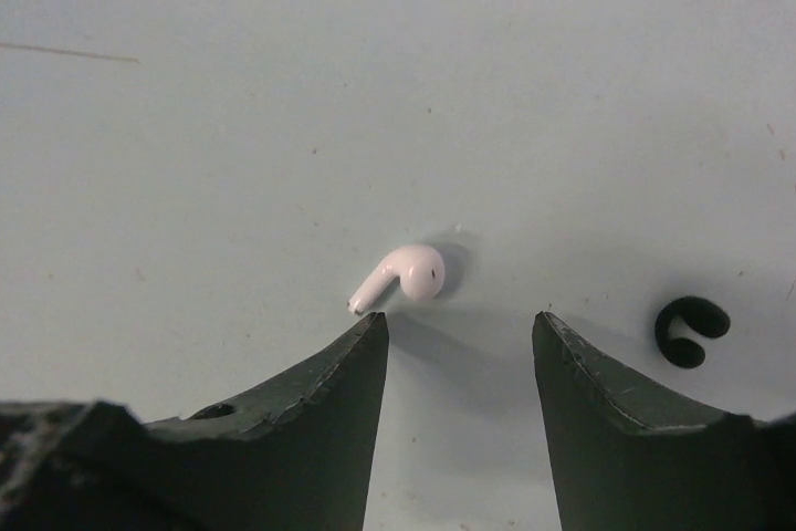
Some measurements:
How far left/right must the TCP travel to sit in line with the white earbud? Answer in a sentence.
Lining my fingers up with the white earbud takes a sideways move of 1.4 cm to the left.
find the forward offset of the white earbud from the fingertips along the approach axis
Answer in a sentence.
The along-axis distance from the fingertips to the white earbud works out to 1.3 cm.
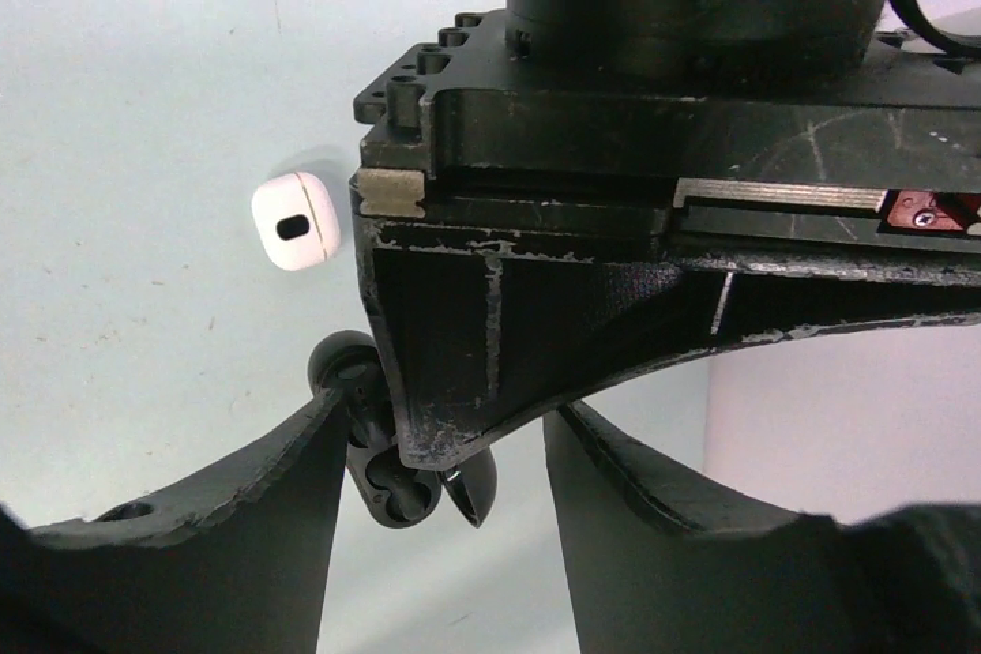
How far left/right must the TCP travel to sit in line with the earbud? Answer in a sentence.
Lining my fingers up with the earbud takes a sideways move of 8.7 cm to the left.
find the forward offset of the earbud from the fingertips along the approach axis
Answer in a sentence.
The along-axis distance from the fingertips to the earbud works out to 18.0 cm.
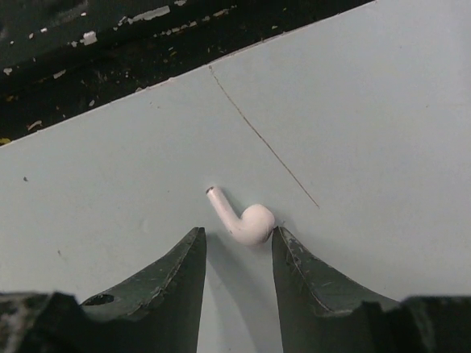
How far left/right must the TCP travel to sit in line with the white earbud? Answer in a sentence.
Lining my fingers up with the white earbud takes a sideways move of 0.5 cm to the right.
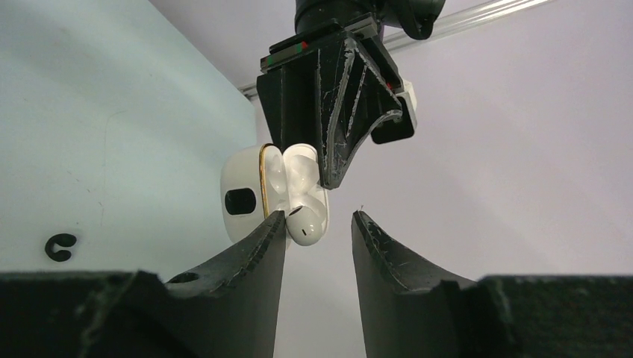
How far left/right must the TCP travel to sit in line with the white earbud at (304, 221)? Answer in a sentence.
Lining my fingers up with the white earbud at (304, 221) takes a sideways move of 0.7 cm to the left.
